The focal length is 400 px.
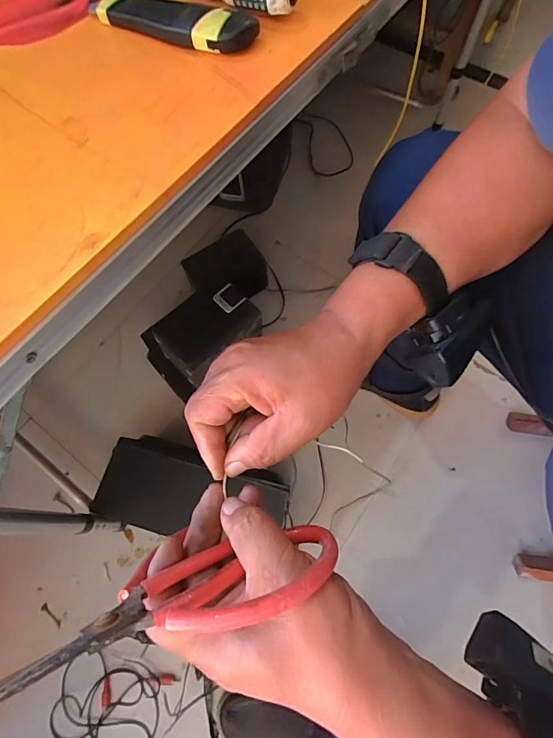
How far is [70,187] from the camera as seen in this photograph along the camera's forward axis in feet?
0.90

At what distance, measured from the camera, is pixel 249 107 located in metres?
0.30

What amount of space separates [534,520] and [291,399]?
25.86 inches

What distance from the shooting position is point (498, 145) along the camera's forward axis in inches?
9.91

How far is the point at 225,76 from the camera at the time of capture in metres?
0.31

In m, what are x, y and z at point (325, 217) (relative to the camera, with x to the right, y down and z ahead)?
(0.116, -0.359, 0.932)

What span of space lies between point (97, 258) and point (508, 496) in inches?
28.94

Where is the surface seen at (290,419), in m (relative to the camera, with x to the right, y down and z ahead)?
(0.008, 0.030, 0.239)

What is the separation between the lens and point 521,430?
2.378 feet

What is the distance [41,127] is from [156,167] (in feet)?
0.34

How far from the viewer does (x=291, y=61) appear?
12.42 inches

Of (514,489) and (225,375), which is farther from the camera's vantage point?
(514,489)

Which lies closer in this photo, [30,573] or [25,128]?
[25,128]

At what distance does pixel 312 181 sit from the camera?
88.2 cm

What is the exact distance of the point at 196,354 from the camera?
0.58 meters

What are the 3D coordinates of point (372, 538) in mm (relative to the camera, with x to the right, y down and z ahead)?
(162, 285, 690)

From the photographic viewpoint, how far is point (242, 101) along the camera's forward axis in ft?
0.98

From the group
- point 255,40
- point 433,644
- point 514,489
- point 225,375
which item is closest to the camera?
point 225,375

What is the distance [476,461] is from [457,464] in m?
0.03

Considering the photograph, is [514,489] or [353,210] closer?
[514,489]

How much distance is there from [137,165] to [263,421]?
0.20 m

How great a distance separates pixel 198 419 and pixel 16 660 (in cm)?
65.9

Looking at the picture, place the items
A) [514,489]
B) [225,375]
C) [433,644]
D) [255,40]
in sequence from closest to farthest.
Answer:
[225,375] → [255,40] → [433,644] → [514,489]
